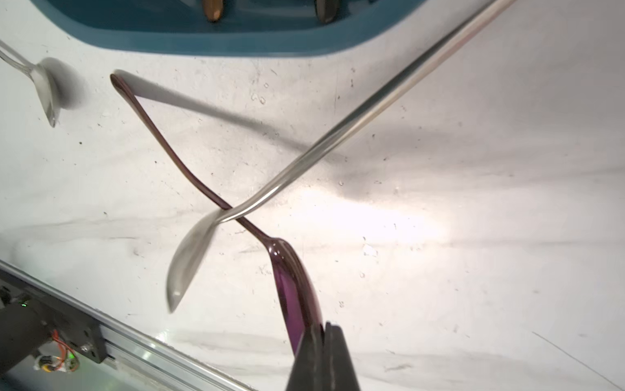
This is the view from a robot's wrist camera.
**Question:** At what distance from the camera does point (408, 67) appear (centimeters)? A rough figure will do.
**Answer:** 12 cm.

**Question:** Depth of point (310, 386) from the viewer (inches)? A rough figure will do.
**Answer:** 3 in.

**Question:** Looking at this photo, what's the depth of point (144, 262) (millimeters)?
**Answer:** 254 mm.

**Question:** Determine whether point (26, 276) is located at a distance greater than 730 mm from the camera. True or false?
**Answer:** False.

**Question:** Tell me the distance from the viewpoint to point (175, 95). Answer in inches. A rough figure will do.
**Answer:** 7 in.

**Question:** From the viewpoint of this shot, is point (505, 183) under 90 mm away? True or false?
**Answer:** False.

